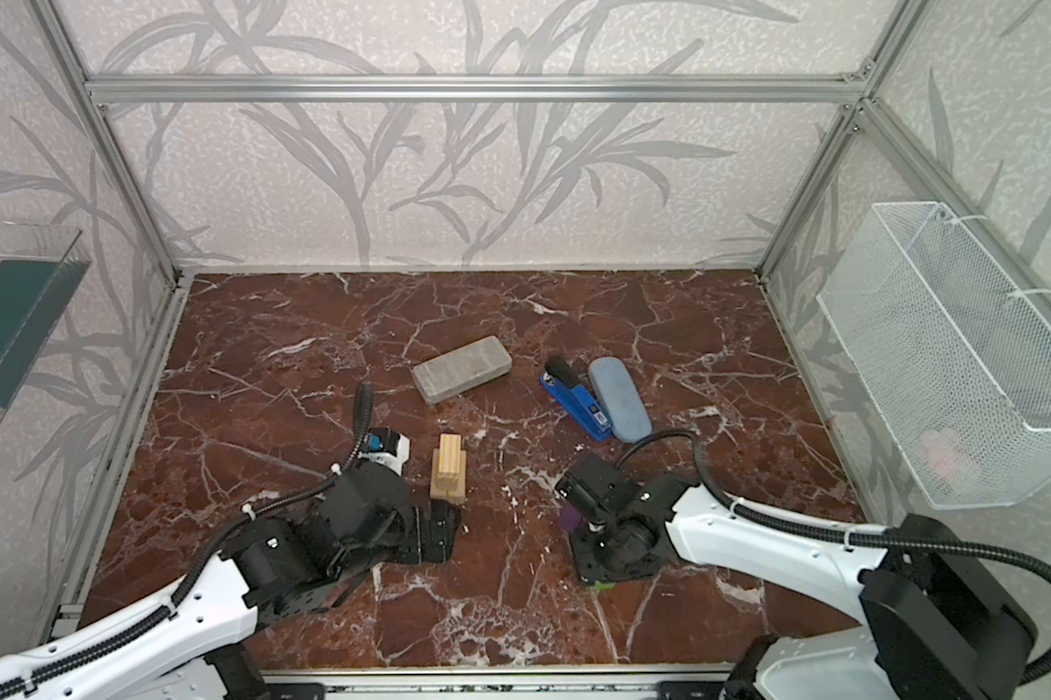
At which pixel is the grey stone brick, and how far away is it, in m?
(488, 359), 1.066 m
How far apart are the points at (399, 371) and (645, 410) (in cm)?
41.3
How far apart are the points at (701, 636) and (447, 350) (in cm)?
56.1
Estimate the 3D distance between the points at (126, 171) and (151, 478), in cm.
51.6
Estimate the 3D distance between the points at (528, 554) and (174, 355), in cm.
68.9
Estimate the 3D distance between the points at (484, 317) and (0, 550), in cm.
80.3
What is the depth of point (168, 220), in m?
1.18
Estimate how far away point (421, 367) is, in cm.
105.4
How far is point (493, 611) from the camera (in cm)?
83.6
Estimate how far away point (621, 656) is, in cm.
80.2
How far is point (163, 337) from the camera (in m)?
1.17
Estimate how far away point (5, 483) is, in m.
0.83
